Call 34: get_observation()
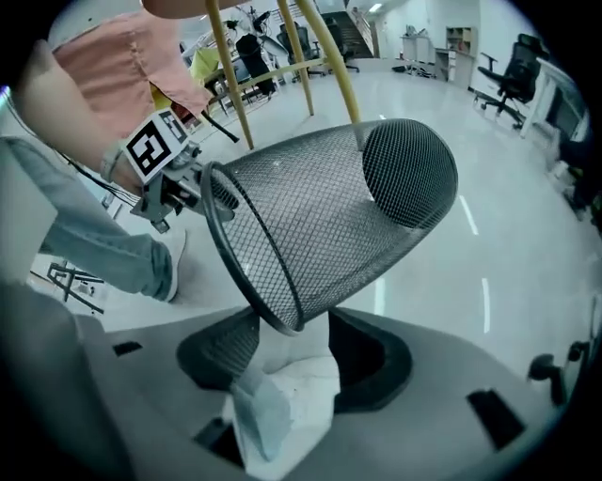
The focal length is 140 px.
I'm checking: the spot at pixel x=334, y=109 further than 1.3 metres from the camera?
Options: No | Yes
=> No
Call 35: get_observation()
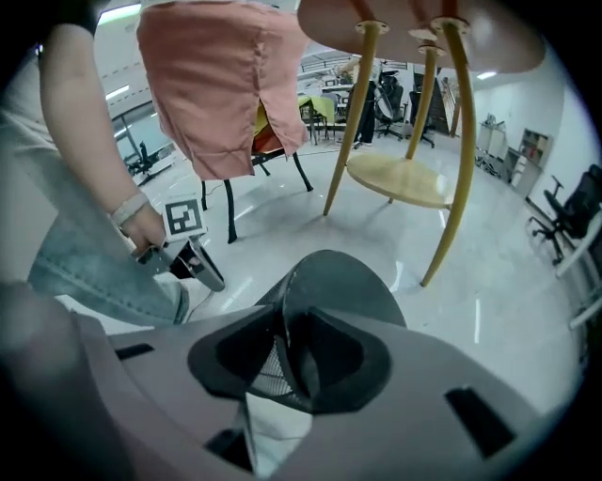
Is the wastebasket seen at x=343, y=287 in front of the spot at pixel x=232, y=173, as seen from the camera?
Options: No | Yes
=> Yes
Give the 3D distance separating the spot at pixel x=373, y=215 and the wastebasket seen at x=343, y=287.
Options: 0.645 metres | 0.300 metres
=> 0.645 metres
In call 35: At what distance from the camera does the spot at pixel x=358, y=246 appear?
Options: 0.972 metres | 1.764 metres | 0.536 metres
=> 0.536 metres
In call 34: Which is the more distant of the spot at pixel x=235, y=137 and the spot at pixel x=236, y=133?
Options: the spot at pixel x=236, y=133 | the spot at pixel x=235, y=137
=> the spot at pixel x=236, y=133
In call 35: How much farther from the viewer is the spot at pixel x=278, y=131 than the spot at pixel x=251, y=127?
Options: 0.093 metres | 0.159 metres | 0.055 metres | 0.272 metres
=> 0.093 metres
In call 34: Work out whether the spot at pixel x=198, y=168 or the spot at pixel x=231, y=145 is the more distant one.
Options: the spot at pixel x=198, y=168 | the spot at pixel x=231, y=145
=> the spot at pixel x=231, y=145
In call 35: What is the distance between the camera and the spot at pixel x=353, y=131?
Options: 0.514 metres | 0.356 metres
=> 0.356 metres
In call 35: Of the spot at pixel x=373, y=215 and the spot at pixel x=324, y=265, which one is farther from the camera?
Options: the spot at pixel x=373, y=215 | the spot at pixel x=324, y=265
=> the spot at pixel x=373, y=215
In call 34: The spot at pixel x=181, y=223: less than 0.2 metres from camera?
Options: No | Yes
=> No
